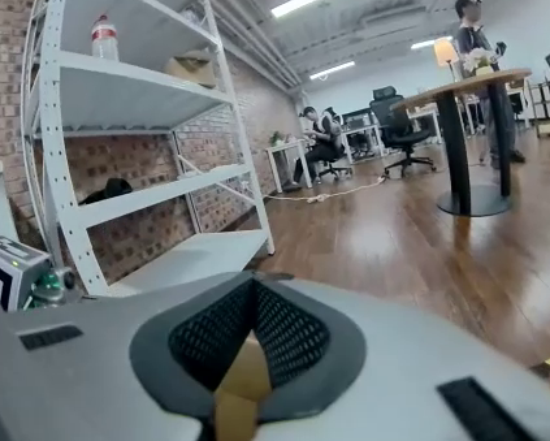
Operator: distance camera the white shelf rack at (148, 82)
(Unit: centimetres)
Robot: 47.7
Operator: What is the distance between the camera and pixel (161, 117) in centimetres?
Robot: 92.7
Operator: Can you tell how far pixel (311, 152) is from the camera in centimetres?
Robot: 293.0
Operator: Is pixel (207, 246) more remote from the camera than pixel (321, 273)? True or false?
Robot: True
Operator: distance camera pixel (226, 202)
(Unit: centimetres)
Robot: 189.3
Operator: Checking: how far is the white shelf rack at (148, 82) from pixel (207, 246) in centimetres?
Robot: 94.2
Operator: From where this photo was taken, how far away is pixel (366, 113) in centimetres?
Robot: 442.8
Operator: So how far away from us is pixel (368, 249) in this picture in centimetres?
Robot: 106.8
